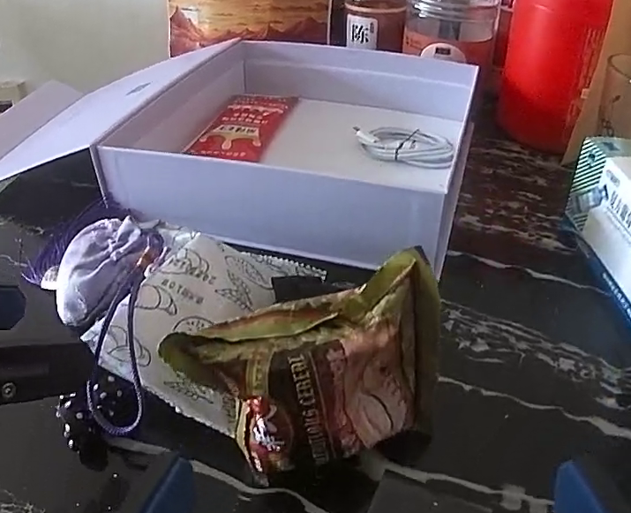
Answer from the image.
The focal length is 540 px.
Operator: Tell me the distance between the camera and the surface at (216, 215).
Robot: About 33.0 centimetres.
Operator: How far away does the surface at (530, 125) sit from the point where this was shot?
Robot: About 42.9 centimetres.
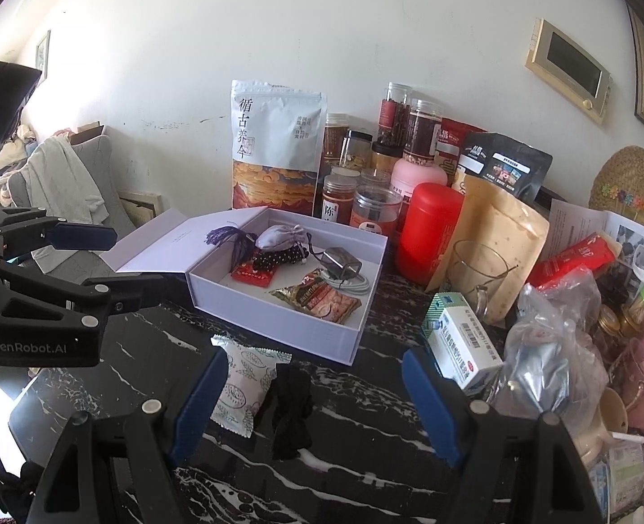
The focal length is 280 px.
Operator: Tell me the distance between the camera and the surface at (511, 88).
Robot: About 40.5 centimetres.
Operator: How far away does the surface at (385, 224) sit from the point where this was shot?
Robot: About 46.1 centimetres.
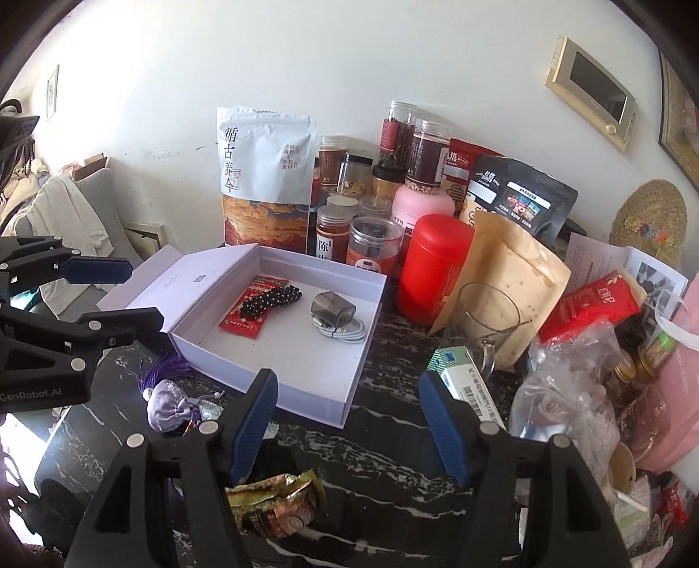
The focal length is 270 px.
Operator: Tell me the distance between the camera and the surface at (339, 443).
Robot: About 26.2 centimetres.
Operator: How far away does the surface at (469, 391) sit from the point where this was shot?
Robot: About 24.3 centimetres.
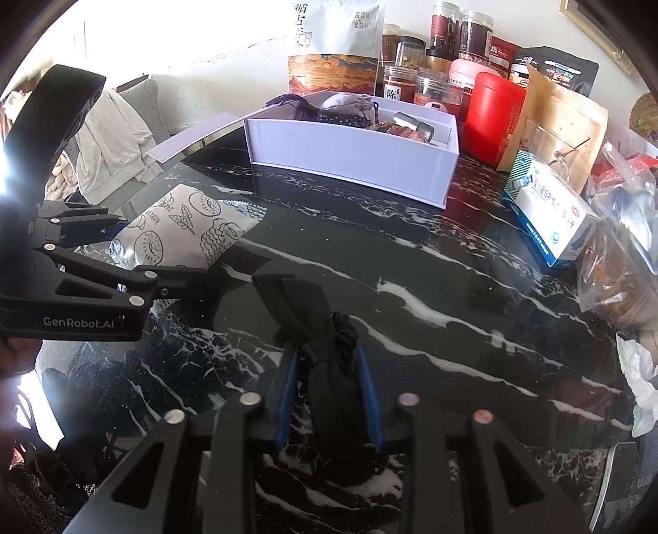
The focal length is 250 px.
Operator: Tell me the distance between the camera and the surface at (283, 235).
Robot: About 19.0 centimetres.
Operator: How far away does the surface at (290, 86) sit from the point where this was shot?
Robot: About 39.5 centimetres.
